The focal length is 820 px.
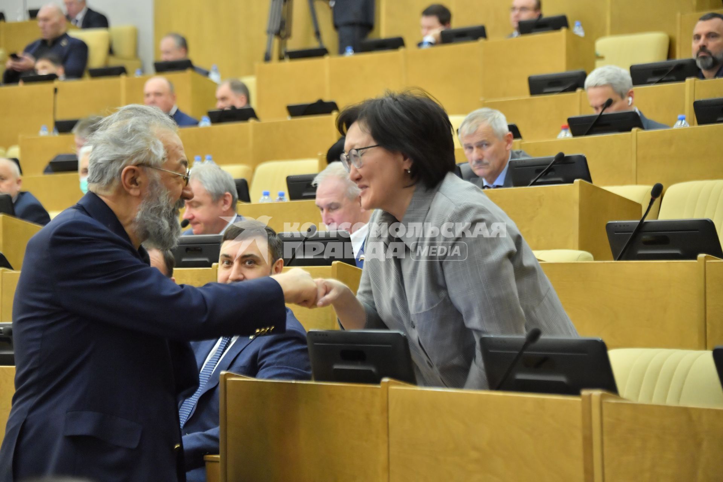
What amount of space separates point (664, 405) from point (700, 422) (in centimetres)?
5

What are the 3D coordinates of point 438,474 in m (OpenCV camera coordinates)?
(0.13, 0.41, 1.43)

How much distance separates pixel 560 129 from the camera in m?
5.09

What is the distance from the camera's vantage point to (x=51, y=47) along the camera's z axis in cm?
754

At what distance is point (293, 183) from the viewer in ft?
13.8

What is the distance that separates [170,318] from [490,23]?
6.47m

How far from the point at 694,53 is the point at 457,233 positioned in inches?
162

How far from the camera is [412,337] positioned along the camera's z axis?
1.77 meters

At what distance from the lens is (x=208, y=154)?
567cm

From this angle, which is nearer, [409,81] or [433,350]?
[433,350]

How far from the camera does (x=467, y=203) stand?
1.67 metres

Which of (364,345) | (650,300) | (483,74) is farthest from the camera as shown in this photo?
(483,74)

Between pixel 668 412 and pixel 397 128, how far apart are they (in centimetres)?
83

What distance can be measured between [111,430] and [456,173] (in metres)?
1.04

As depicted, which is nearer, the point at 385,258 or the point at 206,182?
the point at 385,258

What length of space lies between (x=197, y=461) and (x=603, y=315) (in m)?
1.48

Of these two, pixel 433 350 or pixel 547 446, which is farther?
pixel 433 350

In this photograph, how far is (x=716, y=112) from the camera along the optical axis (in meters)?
4.07

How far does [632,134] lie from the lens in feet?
13.2

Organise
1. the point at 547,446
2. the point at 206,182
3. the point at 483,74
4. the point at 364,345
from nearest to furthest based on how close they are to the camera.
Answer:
1. the point at 547,446
2. the point at 364,345
3. the point at 206,182
4. the point at 483,74

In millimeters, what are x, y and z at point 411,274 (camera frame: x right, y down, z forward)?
(107, 72, 1747)

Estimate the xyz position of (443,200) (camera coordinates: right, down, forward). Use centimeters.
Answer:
(17, -8, 172)

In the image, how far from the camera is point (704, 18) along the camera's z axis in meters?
5.07
